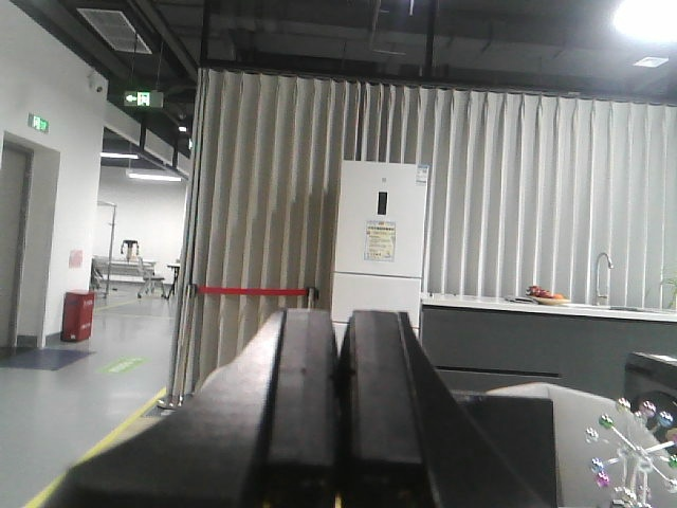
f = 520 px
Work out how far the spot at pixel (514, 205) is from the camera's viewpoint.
4.157 meters

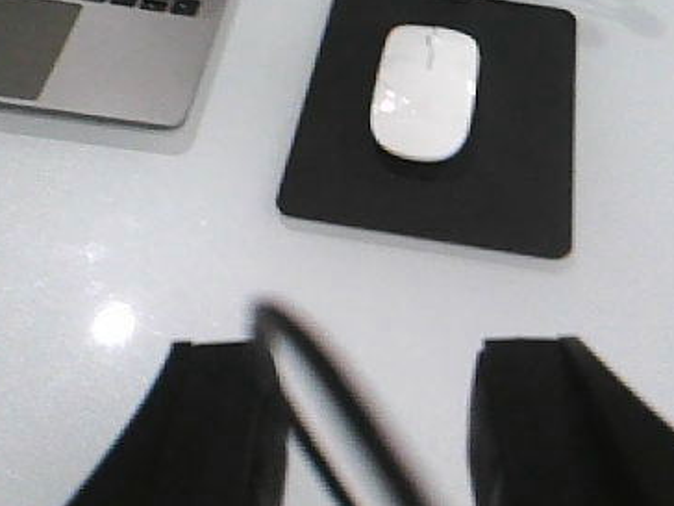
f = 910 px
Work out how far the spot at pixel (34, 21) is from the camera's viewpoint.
0.555 meters

